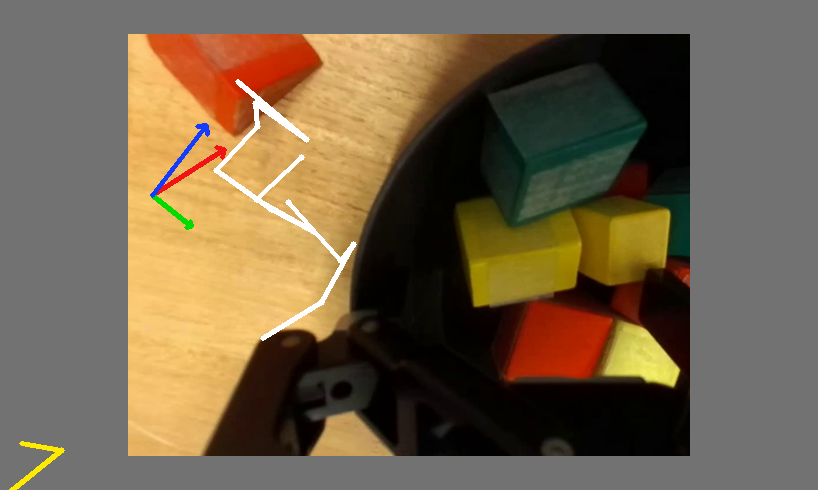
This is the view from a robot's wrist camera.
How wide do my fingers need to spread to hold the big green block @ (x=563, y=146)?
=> 5 cm, roughly.
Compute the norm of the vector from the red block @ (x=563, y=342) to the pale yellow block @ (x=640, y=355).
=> The distance is about 3 cm.
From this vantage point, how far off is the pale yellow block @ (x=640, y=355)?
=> Its depth is about 17 cm.
